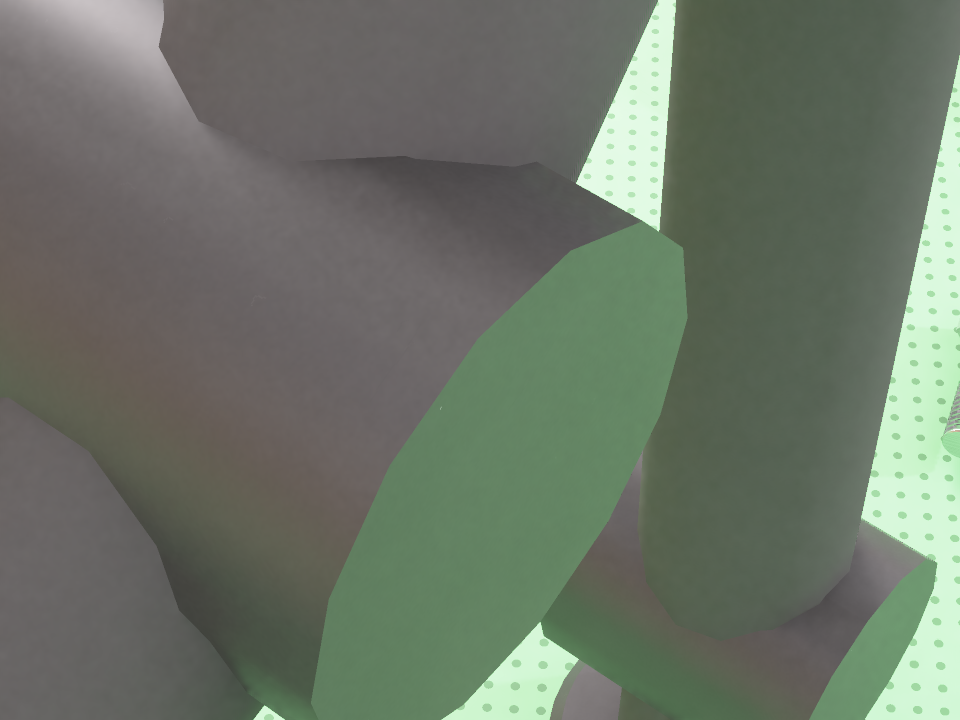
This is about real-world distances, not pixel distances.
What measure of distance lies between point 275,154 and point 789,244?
0.753 feet

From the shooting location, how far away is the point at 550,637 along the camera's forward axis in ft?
2.160

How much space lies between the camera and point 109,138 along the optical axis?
274mm

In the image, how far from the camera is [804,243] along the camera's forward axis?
48.3cm

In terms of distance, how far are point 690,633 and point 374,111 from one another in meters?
0.368

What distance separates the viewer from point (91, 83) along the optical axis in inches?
10.99

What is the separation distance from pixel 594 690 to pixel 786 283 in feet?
0.850

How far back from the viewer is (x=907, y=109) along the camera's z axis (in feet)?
1.495

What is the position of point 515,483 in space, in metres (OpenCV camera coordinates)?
(0.004, 0.016, 0.286)

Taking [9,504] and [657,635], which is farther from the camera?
[657,635]

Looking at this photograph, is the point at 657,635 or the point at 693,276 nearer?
the point at 693,276

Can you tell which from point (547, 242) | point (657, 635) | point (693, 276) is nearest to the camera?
point (547, 242)

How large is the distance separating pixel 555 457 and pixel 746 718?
33.8 centimetres

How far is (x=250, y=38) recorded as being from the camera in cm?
27.4

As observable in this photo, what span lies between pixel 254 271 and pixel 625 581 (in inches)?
14.75

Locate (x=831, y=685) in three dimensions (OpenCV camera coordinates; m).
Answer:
(0.093, 0.087, 0.604)

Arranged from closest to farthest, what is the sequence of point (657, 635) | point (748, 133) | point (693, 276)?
point (748, 133) < point (693, 276) < point (657, 635)

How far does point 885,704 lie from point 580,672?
0.363 ft

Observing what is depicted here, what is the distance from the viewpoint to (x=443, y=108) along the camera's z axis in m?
0.272

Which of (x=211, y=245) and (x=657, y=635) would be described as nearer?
(x=211, y=245)

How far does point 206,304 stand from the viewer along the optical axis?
0.865 ft

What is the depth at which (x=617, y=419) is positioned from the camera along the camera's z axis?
0.305 m

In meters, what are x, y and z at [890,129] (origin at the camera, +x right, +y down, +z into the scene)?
(0.083, -0.046, 0.459)
